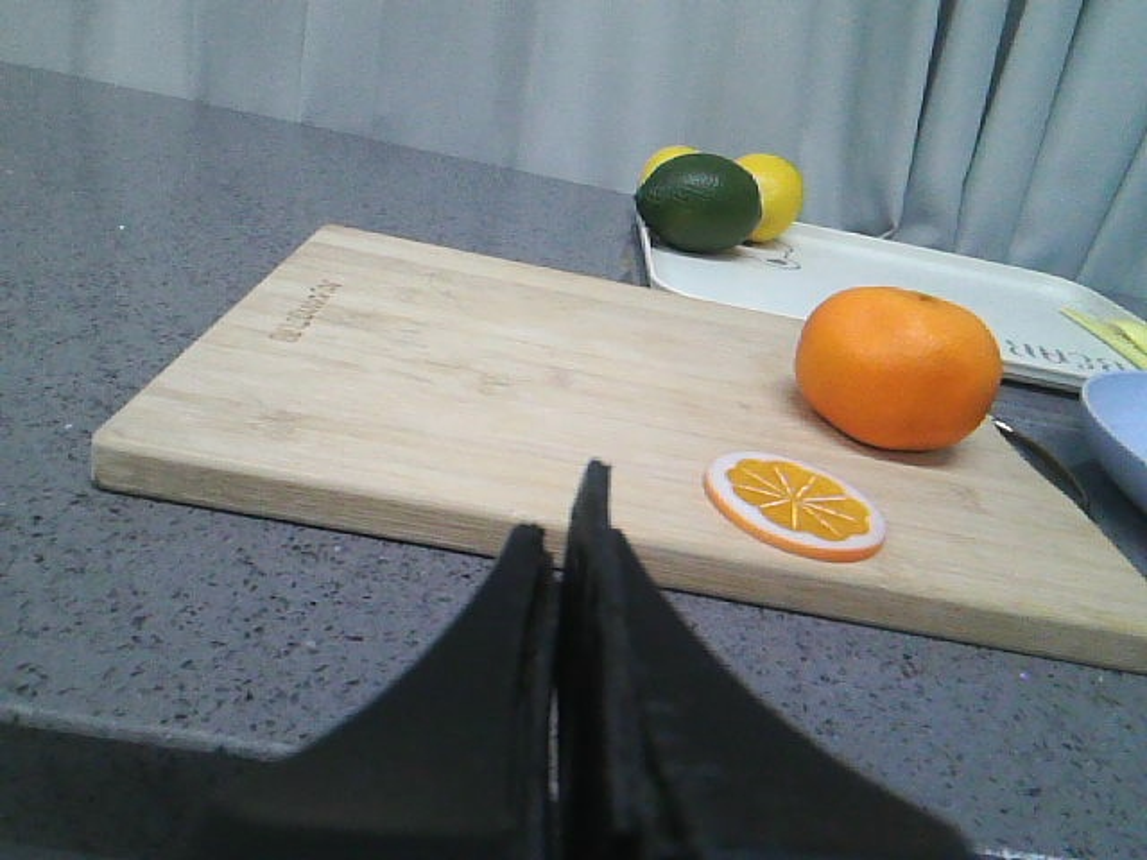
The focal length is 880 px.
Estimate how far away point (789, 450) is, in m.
0.328
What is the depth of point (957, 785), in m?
0.214
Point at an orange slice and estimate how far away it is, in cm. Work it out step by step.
Pixel: (798, 509)
Edge pixels: (708, 468), (880, 544)
Size in the image = √((880 − 708)² + (544 − 468)²) = 188 px
True size ≈ 5.8 cm
Depth = focal length × true size / size in the image = 880 × 5.8 / 188 = 27.1 cm
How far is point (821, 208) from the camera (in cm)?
79.0
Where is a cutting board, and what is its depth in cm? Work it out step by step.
Pixel: (400, 389)
Edge pixels: (185, 351), (1077, 509)
Size in the image = √((1077 − 185)² + (509 − 351)²) = 906 px
True size ≈ 32.7 cm
Depth = focal length × true size / size in the image = 880 × 32.7 / 906 = 31.8 cm
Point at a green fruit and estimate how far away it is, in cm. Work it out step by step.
Pixel: (699, 201)
Edge pixels: (663, 165), (739, 241)
Size in the image = √((739 − 663)² + (241 − 165)²) = 107 px
True size ≈ 7.3 cm
Depth = focal length × true size / size in the image = 880 × 7.3 / 107 = 60.0 cm
